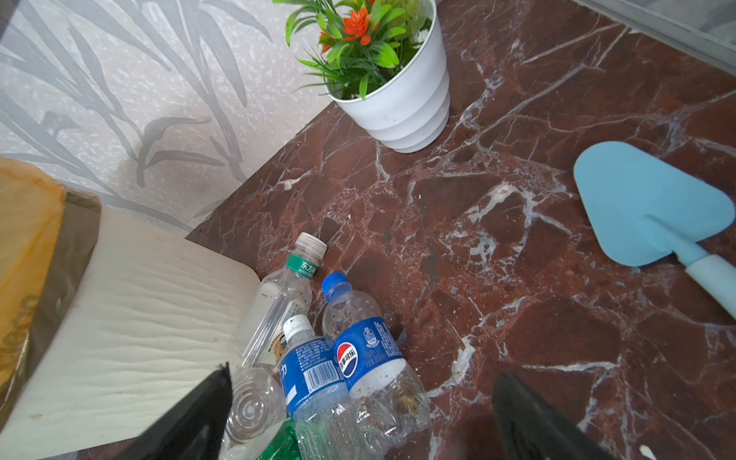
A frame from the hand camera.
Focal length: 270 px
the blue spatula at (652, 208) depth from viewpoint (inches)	8.1
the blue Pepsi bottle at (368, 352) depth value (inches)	9.0
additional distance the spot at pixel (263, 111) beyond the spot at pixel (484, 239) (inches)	9.0
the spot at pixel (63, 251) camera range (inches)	8.5
